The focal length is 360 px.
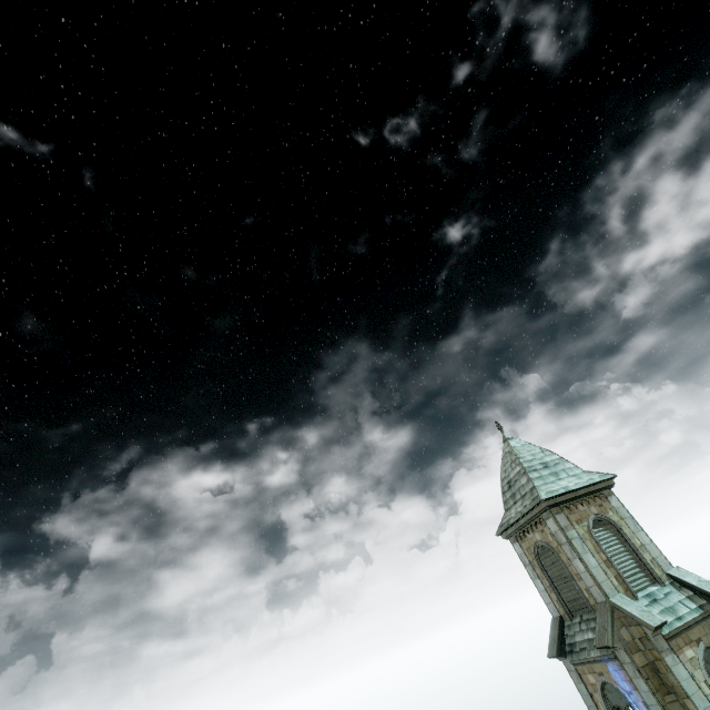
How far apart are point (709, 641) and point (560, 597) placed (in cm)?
592

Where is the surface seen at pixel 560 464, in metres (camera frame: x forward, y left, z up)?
(22.83, -13.23, -7.03)

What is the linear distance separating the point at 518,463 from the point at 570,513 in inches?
155

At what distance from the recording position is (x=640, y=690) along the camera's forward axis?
15289 mm

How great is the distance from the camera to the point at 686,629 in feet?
52.0

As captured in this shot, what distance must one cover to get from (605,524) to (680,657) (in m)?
5.83

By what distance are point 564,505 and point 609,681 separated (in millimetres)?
7633

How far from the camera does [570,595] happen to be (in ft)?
63.1

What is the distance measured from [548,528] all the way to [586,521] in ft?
6.58

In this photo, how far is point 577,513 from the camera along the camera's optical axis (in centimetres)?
1992

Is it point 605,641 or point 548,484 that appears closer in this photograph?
point 605,641

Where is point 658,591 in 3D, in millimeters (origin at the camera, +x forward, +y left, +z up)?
(17484, -14944, -11665)

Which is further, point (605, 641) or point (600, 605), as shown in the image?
point (600, 605)

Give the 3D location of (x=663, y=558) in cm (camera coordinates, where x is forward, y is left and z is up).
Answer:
(1886, -1641, -1081)

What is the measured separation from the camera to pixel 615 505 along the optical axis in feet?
67.7

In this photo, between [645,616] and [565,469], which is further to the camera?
[565,469]

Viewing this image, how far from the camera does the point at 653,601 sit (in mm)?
16953

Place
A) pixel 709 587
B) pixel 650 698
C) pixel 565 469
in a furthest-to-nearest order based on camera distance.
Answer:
pixel 565 469
pixel 709 587
pixel 650 698

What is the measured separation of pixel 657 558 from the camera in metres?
18.8

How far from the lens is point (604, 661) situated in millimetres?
16719

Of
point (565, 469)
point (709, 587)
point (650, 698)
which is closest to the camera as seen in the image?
point (650, 698)

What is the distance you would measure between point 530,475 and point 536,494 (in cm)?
147

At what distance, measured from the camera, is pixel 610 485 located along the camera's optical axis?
2133 cm
